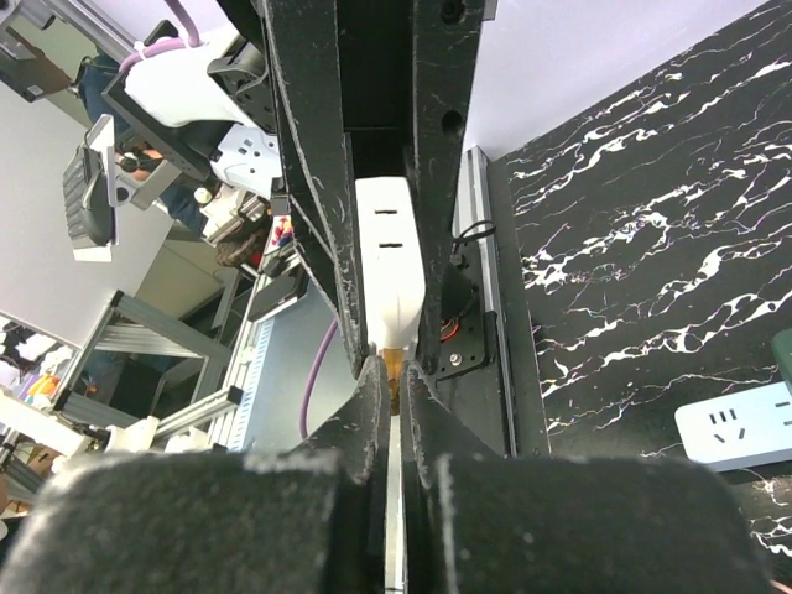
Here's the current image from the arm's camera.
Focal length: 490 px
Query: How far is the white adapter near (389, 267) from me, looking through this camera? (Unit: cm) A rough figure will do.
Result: It's about 14cm away.
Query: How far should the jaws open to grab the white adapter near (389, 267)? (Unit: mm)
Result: Looks like 17mm.
